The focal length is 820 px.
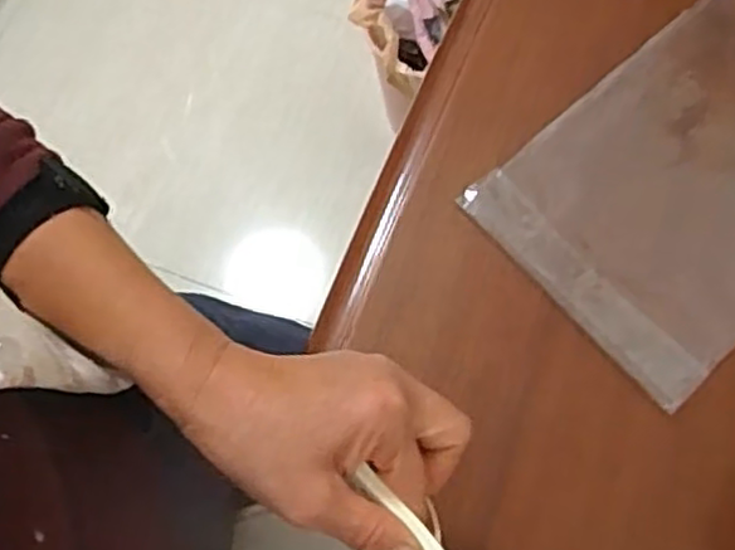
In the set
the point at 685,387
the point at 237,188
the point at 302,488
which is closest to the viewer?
the point at 302,488

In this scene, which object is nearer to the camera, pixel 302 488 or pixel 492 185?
pixel 302 488

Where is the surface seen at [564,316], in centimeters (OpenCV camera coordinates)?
(12.5, 2.6, 51.6)

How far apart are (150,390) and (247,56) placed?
1344mm

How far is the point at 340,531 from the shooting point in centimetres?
32.9

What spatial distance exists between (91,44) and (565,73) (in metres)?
1.321

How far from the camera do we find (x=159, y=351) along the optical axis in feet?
1.083

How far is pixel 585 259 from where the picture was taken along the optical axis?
527 mm

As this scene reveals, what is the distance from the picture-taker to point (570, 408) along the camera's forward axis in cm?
50.5

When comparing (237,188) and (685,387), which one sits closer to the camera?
(685,387)

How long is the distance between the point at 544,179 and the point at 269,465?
12.08 inches

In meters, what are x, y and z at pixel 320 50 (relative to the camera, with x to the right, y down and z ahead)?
(-0.090, -0.431, 1.573)

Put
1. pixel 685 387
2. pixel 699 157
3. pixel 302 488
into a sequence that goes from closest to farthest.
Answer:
pixel 302 488, pixel 685 387, pixel 699 157

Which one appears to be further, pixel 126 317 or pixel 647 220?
pixel 647 220

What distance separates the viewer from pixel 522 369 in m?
0.513

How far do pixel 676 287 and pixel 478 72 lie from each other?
0.203m

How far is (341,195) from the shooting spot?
146.5 cm

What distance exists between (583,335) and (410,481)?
205 mm

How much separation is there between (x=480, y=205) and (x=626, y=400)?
0.506ft

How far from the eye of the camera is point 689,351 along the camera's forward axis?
49.9 centimetres

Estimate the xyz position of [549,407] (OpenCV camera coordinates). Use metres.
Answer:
(0.113, 0.082, 0.507)

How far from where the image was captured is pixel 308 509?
321 mm

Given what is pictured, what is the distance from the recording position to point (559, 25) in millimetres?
582
